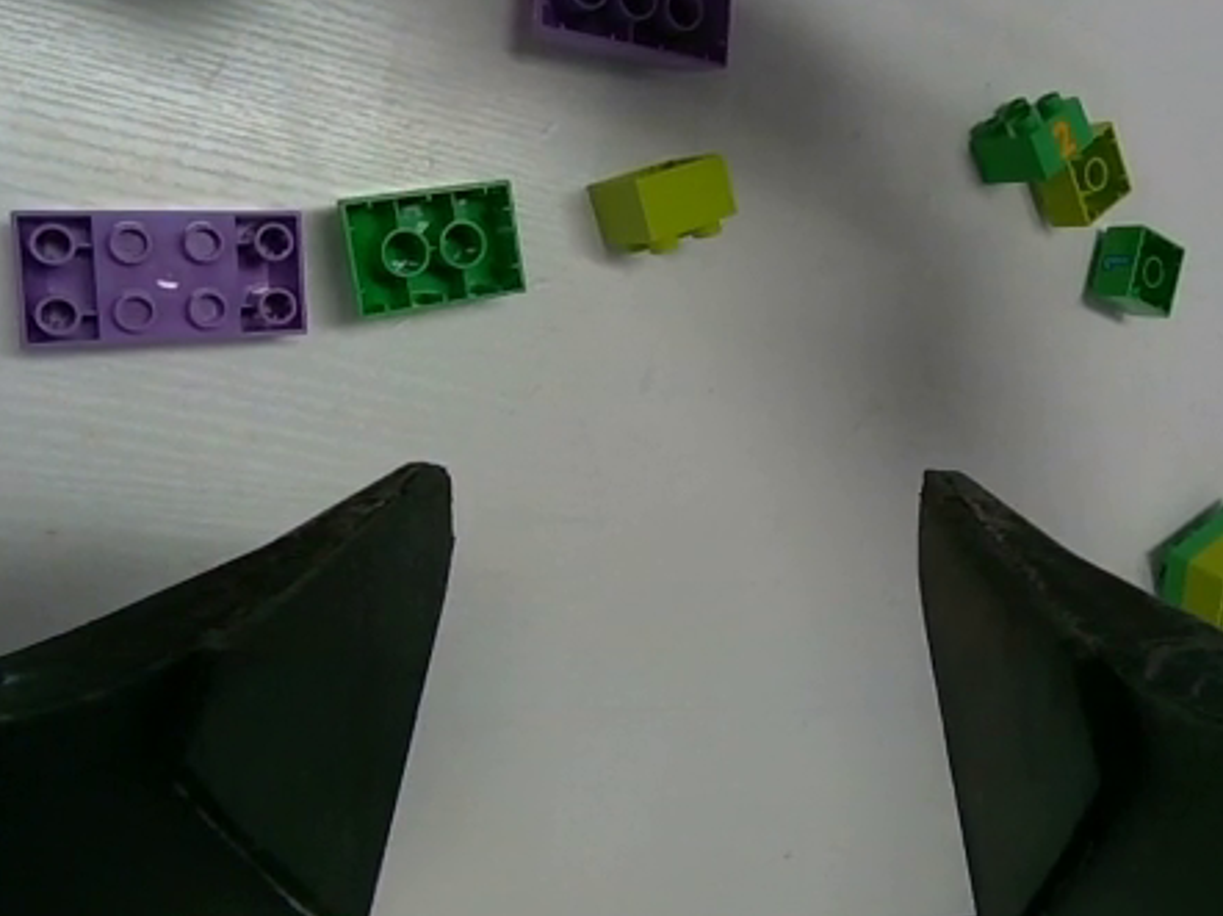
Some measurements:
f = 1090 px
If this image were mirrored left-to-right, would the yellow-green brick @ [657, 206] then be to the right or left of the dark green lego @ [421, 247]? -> left
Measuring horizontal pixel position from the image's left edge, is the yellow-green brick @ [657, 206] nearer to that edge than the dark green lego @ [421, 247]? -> no
